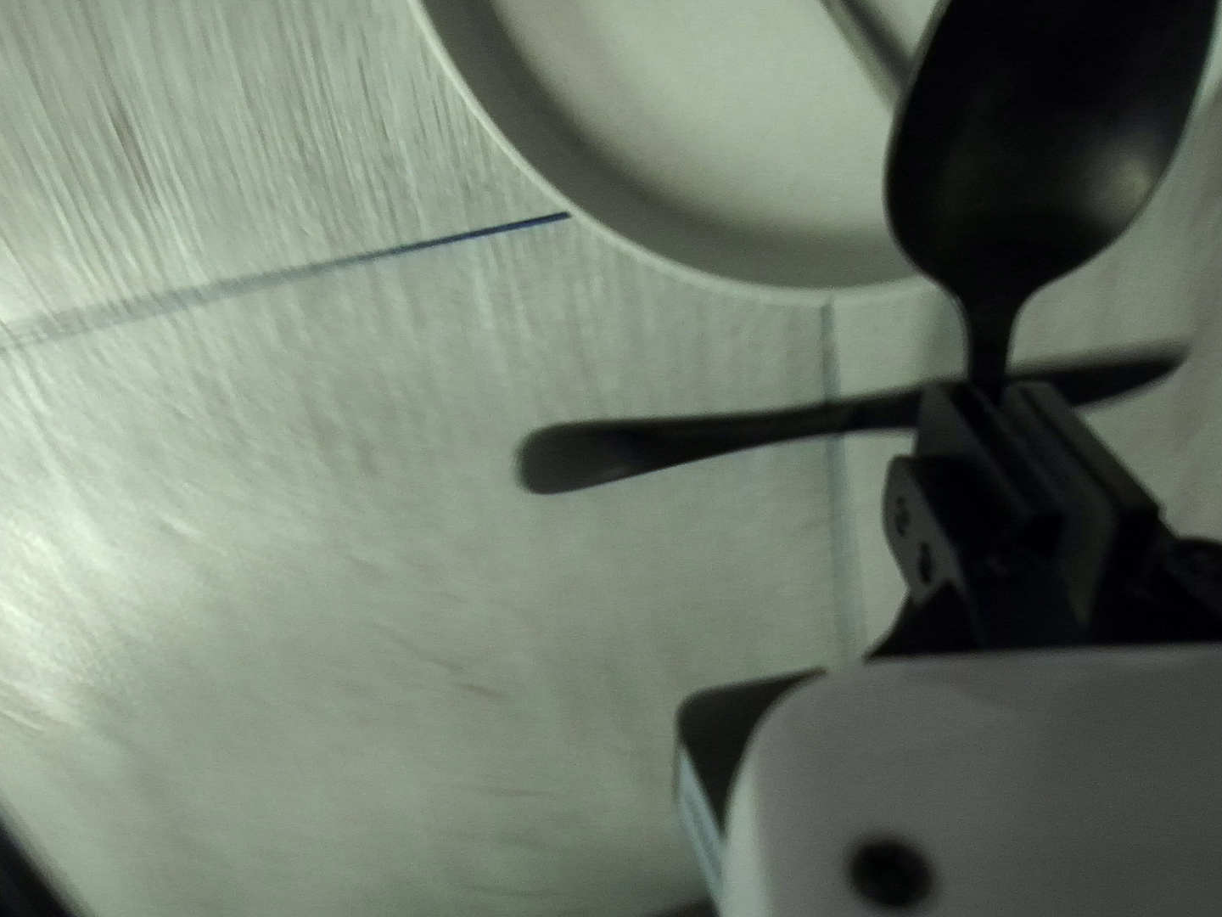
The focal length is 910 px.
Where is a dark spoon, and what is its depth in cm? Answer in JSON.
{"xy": [1036, 142], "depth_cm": 12.9}
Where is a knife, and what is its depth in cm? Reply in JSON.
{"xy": [707, 438], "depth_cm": 30.1}
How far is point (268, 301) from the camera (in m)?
0.251
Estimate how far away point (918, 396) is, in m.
0.310
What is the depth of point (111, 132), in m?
0.224
